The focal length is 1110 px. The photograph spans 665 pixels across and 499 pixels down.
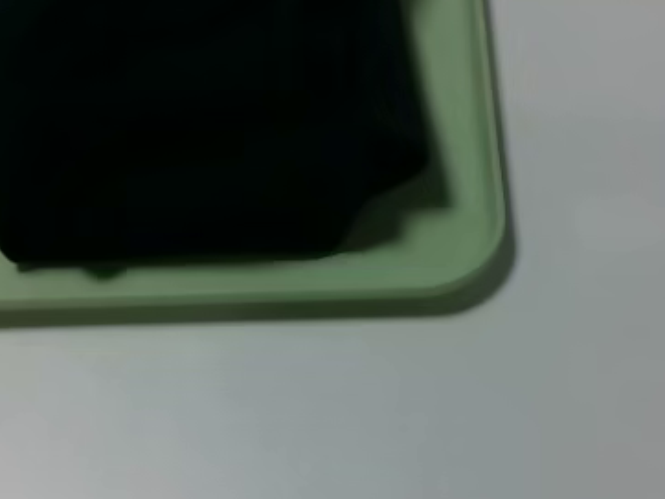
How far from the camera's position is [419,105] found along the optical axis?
16.81 inches

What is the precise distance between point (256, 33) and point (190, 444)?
0.15 m

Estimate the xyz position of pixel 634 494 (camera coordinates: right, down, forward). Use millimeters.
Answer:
(102, 83, 373)

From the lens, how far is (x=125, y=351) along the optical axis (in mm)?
413

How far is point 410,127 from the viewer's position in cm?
41.5

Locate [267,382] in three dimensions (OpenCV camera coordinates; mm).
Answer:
(-24, 48, 403)

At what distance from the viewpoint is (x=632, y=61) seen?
47.8cm

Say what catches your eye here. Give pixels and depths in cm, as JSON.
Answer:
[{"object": "tray", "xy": [482, 131], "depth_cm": 45.7}]

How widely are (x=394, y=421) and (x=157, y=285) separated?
0.10 meters

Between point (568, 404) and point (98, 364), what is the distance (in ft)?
0.56

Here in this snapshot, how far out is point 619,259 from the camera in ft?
1.39

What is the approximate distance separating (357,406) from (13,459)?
0.12 meters

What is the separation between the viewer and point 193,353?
41.1 centimetres

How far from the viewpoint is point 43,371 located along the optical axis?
16.16 inches

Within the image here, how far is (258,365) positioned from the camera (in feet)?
1.34
